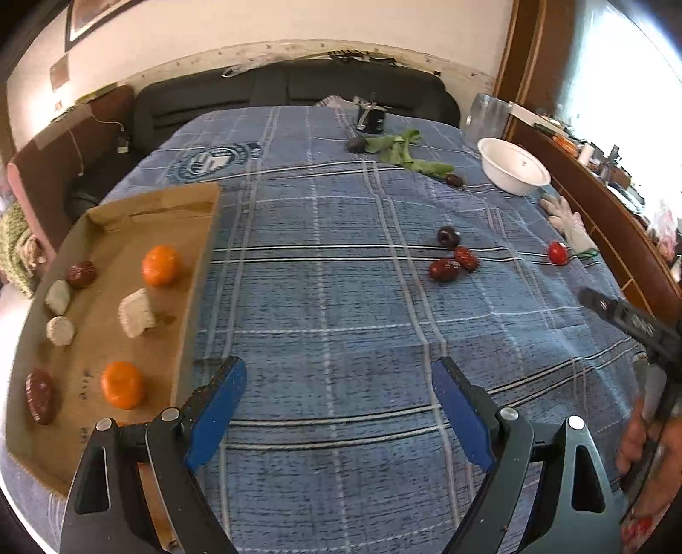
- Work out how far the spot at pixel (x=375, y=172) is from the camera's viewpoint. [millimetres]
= 319
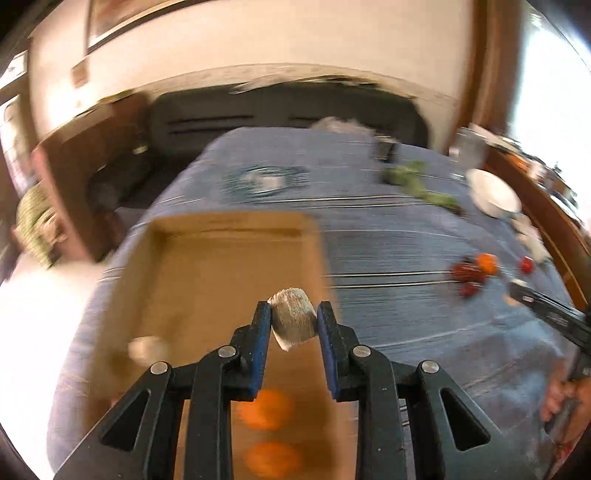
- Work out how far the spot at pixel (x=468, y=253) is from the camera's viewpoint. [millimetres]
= 280
